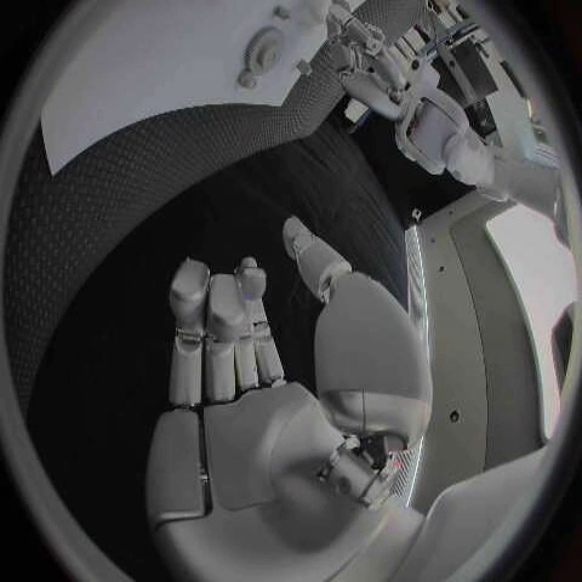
The photo places pixel (x=357, y=234) at a depth of four feet.
The photo places pixel (x=297, y=113) at a depth of one foot.
The photo places pixel (x=393, y=190) at a depth of seven feet.
The photo places pixel (x=266, y=158) at a depth of three feet.
The photo places pixel (x=346, y=235) at a depth of four feet.
